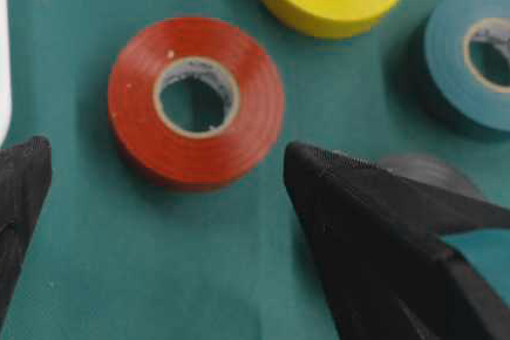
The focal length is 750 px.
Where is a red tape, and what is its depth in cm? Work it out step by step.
Position in the image: (209, 51)
Edges: (132, 39), (256, 163)
Size in the image = √((256 - 132)² + (163 - 39)²) = 175 px
Actual size ≈ 7.3 cm
Depth = focal length · actual size / size in the image = 750 · 7.3 / 175 = 31.3 cm
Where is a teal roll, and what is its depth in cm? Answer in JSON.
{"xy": [494, 18], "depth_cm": 34.0}
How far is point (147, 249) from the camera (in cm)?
30.5
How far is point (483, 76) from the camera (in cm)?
34.8
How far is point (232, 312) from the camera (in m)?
0.301
